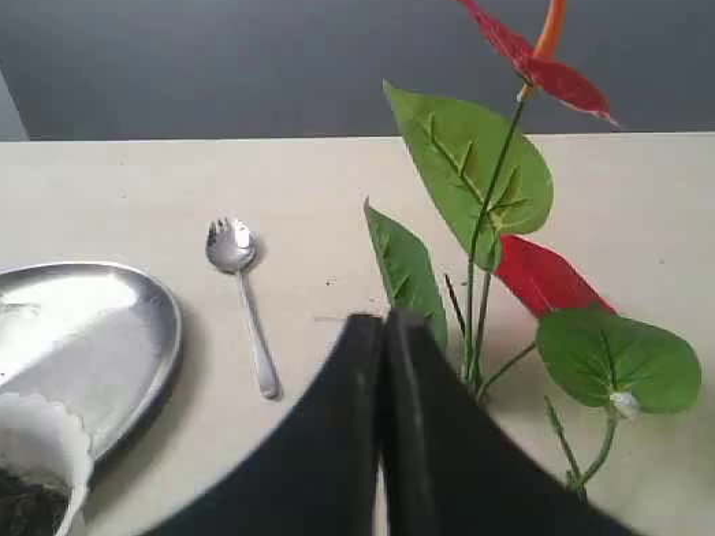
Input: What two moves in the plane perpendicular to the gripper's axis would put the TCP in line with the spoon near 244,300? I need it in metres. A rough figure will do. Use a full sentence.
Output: In the end effector's frame, pointing the fingers straight at the spoon near 244,300 calls for a shift of 0.10m left and 0.17m down.
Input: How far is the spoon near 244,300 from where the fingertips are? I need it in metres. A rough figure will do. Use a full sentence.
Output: The gap between the jaw tips and the spoon near 244,300 is about 0.38m.
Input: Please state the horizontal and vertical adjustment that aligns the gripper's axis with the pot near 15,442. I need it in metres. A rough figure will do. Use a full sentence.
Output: Aligning the claw with the pot near 15,442 in gripper coordinates takes 0.16m left and 0.13m down.
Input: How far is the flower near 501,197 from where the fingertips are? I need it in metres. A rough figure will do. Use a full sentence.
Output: The gap between the jaw tips and the flower near 501,197 is about 0.22m.
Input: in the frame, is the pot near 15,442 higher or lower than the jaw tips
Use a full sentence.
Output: In the frame, the pot near 15,442 appears lower than the jaw tips.
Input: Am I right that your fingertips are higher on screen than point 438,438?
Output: Yes.
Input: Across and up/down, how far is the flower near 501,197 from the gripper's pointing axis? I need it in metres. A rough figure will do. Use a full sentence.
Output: The sideways and vertical offset from the gripper's axis to the flower near 501,197 is 0.06m right and 0.05m down.
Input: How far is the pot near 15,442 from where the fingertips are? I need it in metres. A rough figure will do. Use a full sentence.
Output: The gap between the jaw tips and the pot near 15,442 is about 0.24m.
